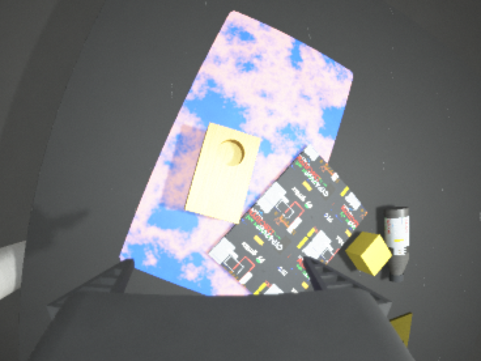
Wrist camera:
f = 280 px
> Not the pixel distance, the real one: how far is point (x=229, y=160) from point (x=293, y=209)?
Approximately 13.0 centimetres.
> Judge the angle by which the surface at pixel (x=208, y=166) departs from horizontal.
Approximately 0°.
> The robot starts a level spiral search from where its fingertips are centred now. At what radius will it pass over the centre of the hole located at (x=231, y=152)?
Approximately 10.9 centimetres.
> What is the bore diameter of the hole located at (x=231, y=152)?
Approximately 3.7 centimetres.
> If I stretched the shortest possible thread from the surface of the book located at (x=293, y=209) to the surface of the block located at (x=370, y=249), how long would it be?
Approximately 1.7 centimetres.
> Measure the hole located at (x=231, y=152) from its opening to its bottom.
Approximately 2.0 centimetres.
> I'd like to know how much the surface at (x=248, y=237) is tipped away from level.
Approximately 0°.
